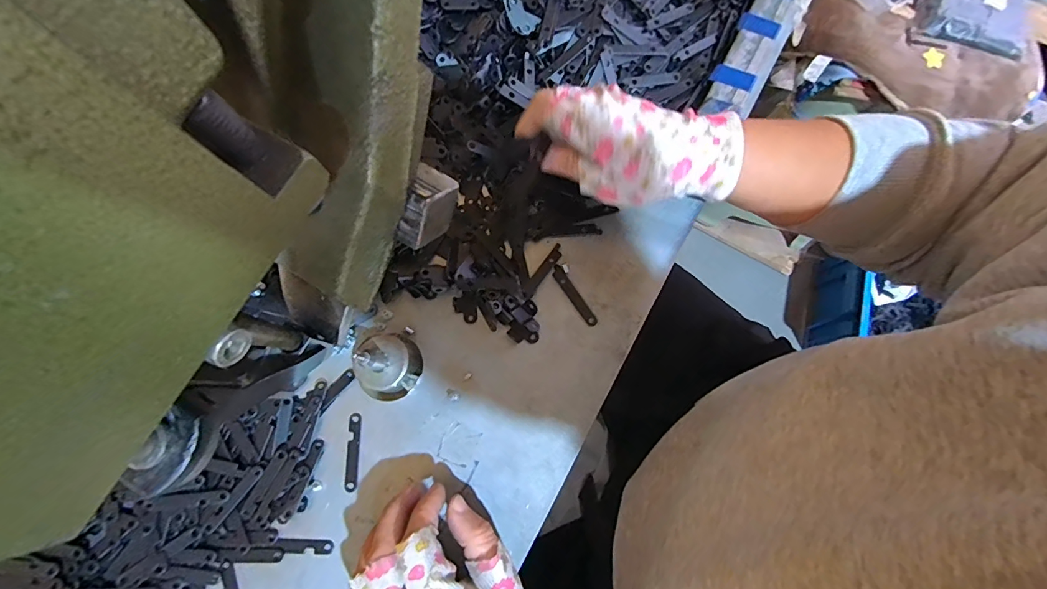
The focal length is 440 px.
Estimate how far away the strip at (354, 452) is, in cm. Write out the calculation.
Endpoints: (355, 412), (350, 493)
True size ≈ 5.7 cm
Apparent size = √((355 − 350)² + (493 − 412)²) = 81 px
Depth = focal length × true size / apparent size = 440 × 5.7 / 81 = 31.0 cm
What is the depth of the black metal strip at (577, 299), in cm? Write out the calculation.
Endpoints: (554, 266), (593, 326)
True size ≈ 5.4 cm
Apparent size = √((593 − 554)² + (326 − 266)²) = 72 px
Depth = focal length × true size / apparent size = 440 × 5.4 / 72 = 33.0 cm
